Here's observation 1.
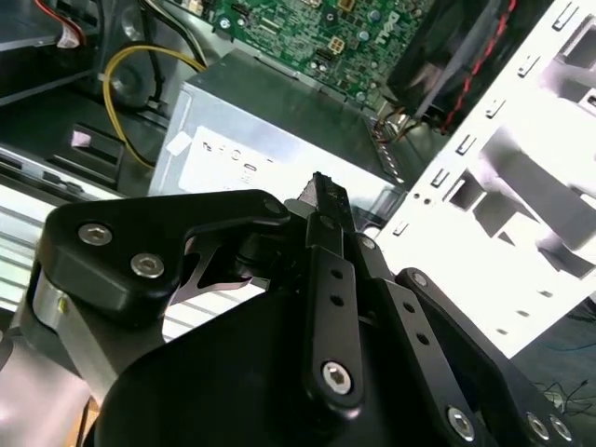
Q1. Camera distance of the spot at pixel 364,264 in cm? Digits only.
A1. 11.5

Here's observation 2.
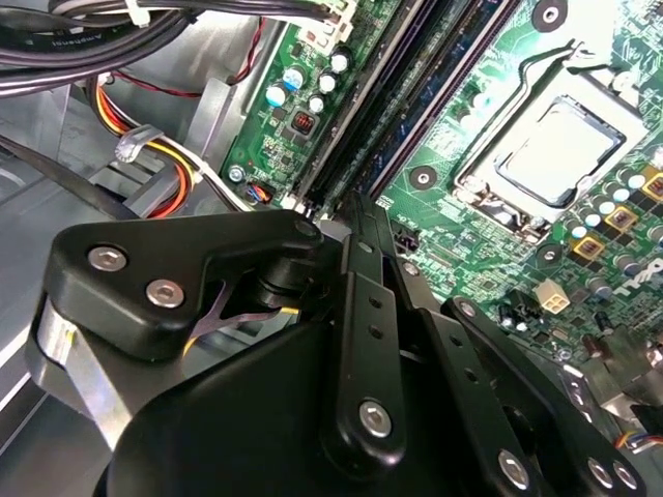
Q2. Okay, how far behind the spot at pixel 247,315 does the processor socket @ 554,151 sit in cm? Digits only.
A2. 5.0

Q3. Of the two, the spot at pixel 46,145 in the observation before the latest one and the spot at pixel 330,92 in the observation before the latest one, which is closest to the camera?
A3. spot at pixel 46,145 in the observation before the latest one

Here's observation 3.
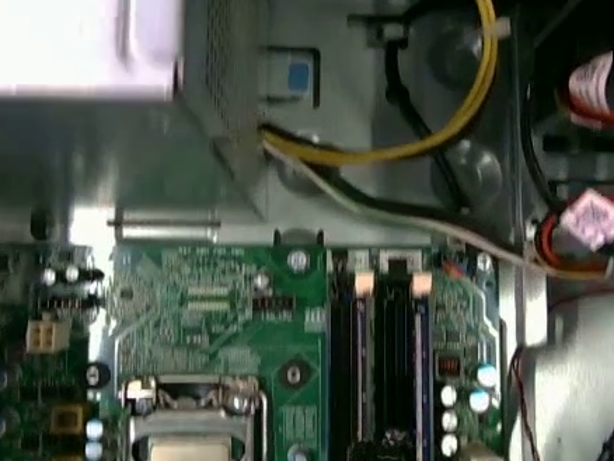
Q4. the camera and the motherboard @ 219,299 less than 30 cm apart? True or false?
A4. true

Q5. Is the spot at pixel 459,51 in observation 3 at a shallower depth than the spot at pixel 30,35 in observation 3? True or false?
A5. false

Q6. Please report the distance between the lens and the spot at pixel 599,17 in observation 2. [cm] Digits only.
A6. 14.4

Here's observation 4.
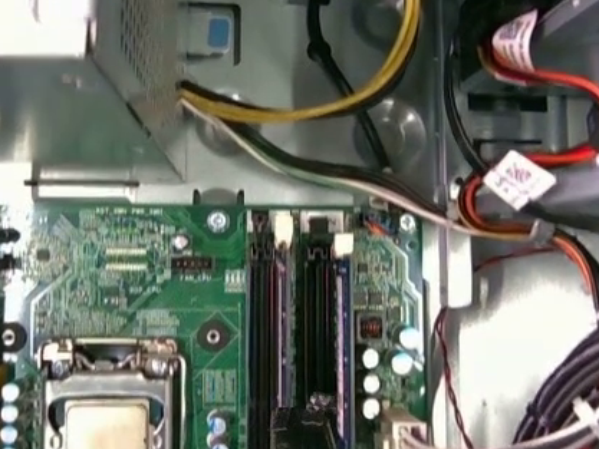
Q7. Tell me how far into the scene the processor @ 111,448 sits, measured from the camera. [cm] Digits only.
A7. 20.1

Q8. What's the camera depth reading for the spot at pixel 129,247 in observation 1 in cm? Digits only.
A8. 7.8

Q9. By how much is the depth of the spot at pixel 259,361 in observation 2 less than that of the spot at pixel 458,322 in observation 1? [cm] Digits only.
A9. 3.1

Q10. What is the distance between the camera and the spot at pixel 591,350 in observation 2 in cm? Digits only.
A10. 21.9

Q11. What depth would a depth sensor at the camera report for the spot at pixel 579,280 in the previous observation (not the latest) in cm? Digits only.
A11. 22.7

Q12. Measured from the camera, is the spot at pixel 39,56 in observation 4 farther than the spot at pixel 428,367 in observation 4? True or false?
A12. false

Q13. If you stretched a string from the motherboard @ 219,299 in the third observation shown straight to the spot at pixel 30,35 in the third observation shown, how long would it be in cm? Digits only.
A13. 14.7

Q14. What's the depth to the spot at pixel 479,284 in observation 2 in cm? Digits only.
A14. 21.3

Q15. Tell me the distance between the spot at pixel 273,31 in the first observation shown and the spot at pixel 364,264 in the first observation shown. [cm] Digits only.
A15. 26.2

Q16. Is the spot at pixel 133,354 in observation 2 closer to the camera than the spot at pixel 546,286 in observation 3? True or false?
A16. true

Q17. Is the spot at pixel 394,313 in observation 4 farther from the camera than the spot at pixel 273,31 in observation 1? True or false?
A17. false

